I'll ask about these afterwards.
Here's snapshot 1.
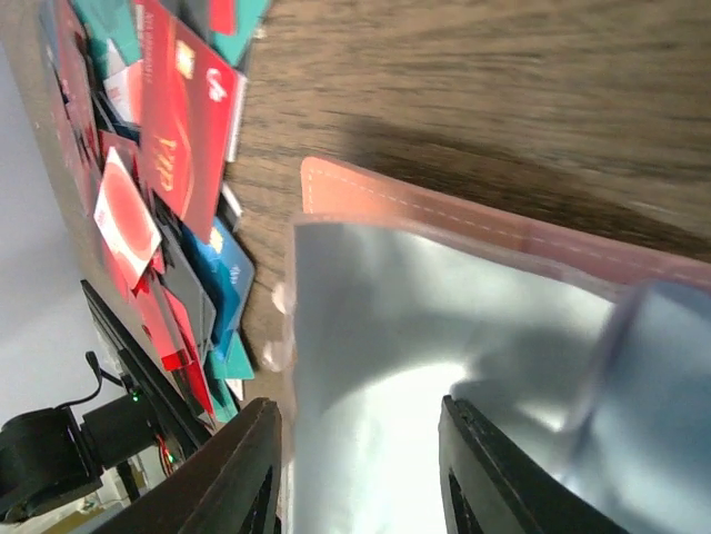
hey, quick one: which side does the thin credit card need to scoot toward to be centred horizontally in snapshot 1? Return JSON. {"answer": "right"}
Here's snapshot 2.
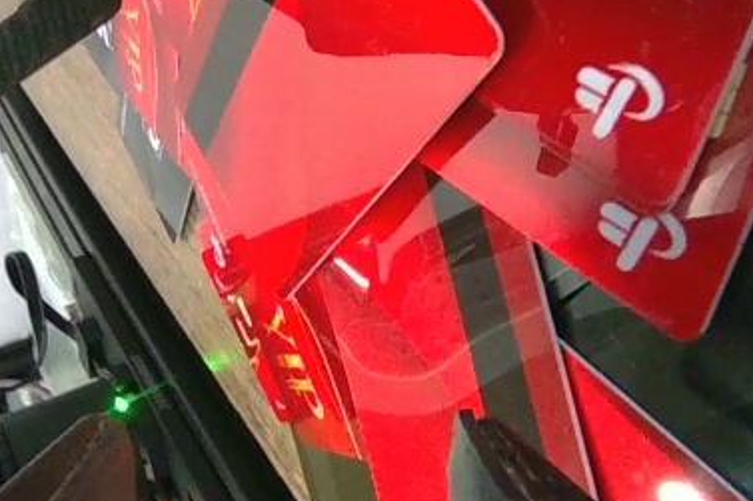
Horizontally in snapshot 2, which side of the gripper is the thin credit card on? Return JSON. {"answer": "right"}
